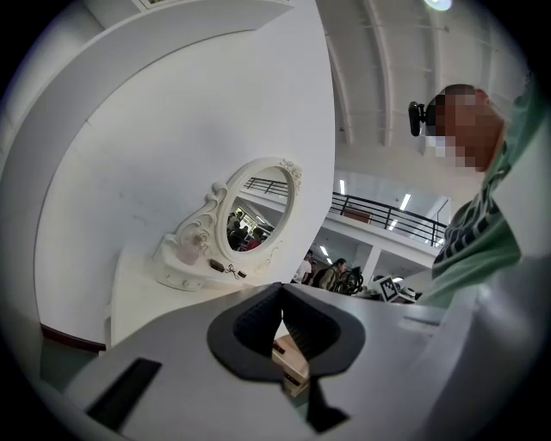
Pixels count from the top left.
What's the camera's distance to pixel (207, 170)?
A: 1.50 meters B: 0.47 meters C: 0.84 meters D: 2.68 meters
Answer: B
Pixel (328, 158) is less than 2 meters from camera, true?
A: No B: Yes
Answer: B
Work out which of pixel (384, 198) and pixel (202, 163) is closer to the camera.
A: pixel (384, 198) B: pixel (202, 163)
Answer: B
From the camera's point of view, is pixel (391, 171) more than 2 meters away?
A: Yes B: No
Answer: A
How far into the scene is pixel (363, 256), counting from the camera?
A: 1.80 meters B: 3.50 meters
Answer: B
Depth estimate for pixel (393, 180), please.
A: 2.33 meters B: 3.48 meters
Answer: B
How far is pixel (384, 198) away from pixel (391, 171)?
A: 1.00 meters B: 1.77 meters
Answer: A
